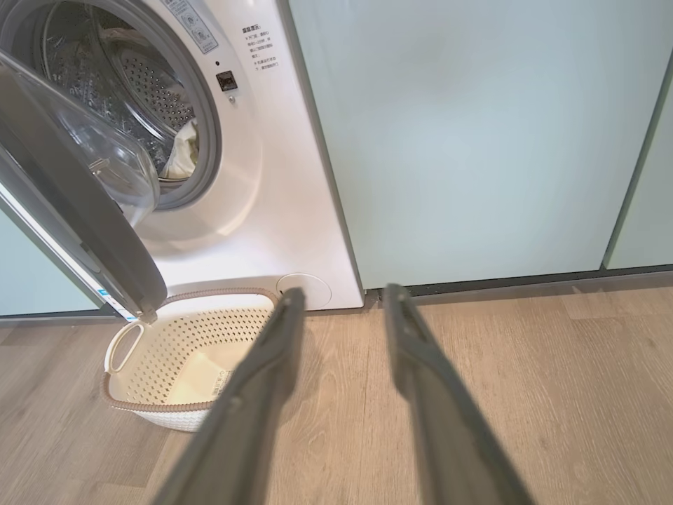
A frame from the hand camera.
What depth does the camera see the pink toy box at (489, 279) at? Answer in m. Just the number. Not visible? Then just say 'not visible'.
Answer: not visible
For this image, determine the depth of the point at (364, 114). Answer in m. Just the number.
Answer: 0.430
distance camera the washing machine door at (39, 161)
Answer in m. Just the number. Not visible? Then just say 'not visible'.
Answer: 0.257
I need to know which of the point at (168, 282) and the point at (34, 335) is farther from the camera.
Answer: point at (34, 335)
